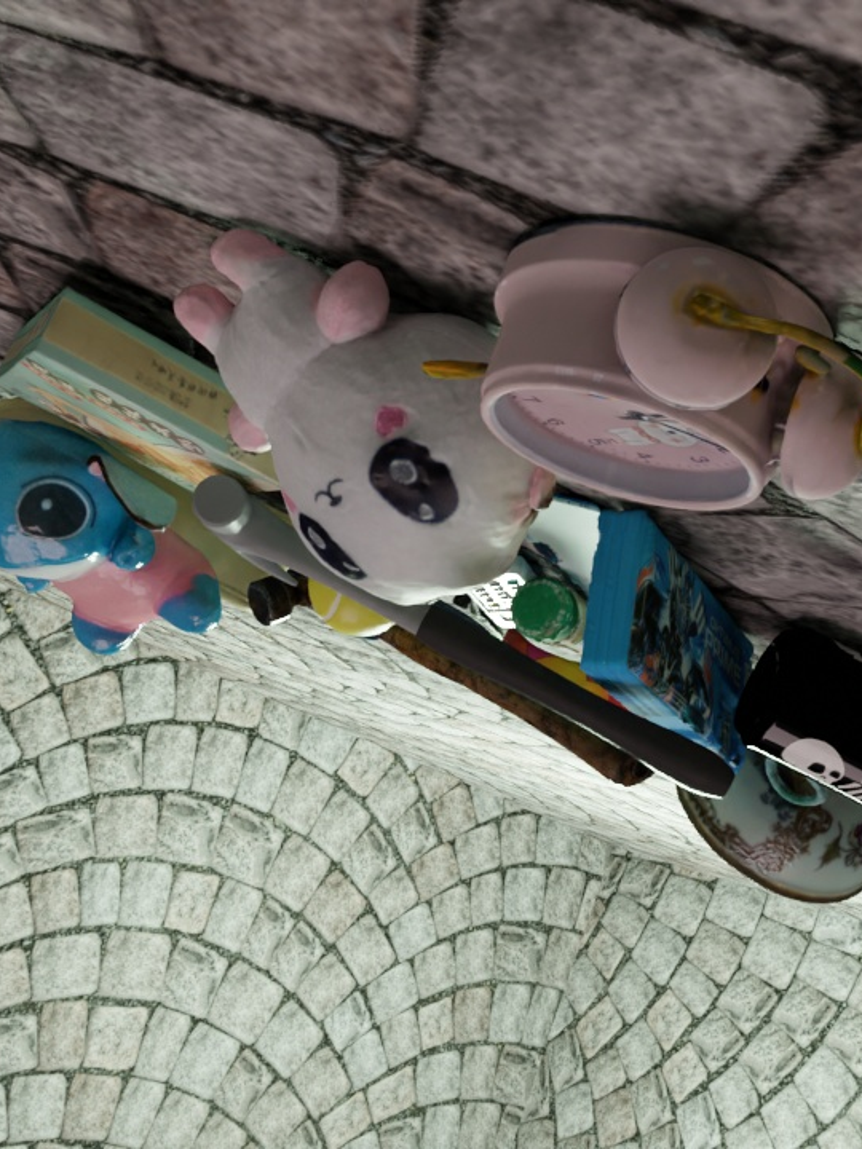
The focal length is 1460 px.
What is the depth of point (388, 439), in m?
0.56
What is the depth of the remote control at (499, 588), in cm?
100.7
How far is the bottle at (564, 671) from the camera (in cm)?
123.1
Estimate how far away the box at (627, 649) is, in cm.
87.1
